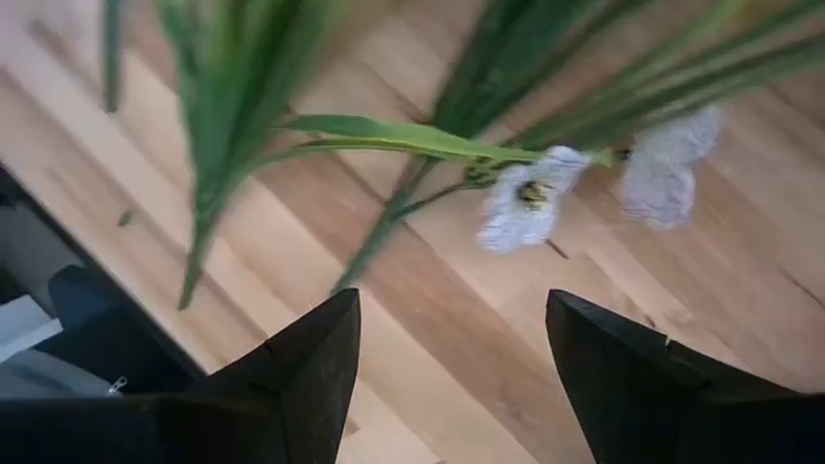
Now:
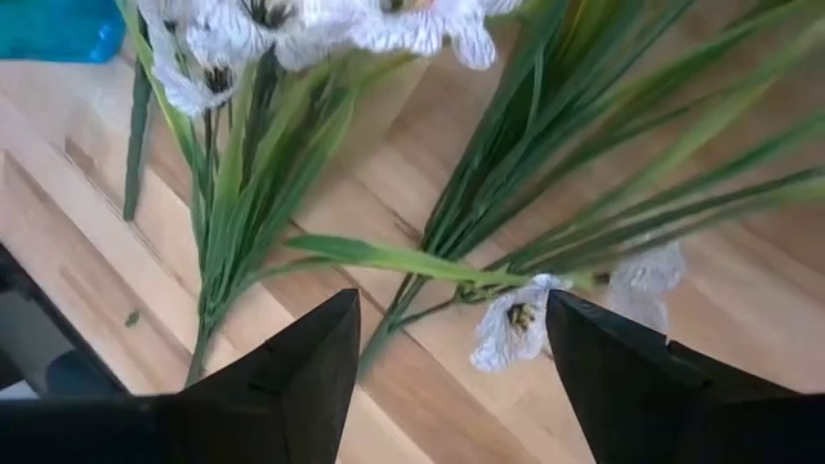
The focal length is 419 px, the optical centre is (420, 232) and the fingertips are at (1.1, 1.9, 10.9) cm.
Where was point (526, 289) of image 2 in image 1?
[541, 163]
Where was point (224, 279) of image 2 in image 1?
[217, 170]
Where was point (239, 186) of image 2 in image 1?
[228, 51]
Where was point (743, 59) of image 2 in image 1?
out of view
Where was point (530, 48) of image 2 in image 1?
out of view
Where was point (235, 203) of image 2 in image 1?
[225, 77]
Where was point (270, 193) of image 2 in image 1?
[262, 72]
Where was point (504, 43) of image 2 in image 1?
out of view
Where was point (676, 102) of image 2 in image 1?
out of view
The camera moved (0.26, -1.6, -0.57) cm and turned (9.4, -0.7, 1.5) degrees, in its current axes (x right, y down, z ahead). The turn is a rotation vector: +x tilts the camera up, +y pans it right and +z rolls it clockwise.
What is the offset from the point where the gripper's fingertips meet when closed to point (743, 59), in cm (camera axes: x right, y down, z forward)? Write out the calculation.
Same point in image 1: out of view, so can't triangulate
Depth ≈ 9.7 cm
Right of the camera = (x - centre x) * depth / focal length = (743 - 420) * 9.7 / 419 = 7.5 cm
Down from the camera = (y - centre y) * depth / focal length = (59 - 232) * 9.7 / 419 = -4.0 cm
Offset = (right, down, depth) - fingertips = (7.5, -4.0, 9.7) - (1.1, 1.9, 10.9) = (6.4, -5.9, -1.2) cm
Would closing now pinch that exact spot? no
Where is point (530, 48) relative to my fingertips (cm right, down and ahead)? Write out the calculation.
Same point in image 1: out of view, so can't triangulate
Depth ≈ 11.2 cm
Right of the camera = (x - centre x) * depth / focal length = (530 - 420) * 11.2 / 419 = 2.9 cm
Down from the camera = (y - centre y) * depth / focal length = (48 - 232) * 11.2 / 419 = -4.9 cm
Offset = (right, down, depth) - fingertips = (2.9, -4.9, 11.2) - (1.1, 1.9, 10.9) = (1.8, -6.8, 0.3) cm
Would closing now pinch that exact spot? no
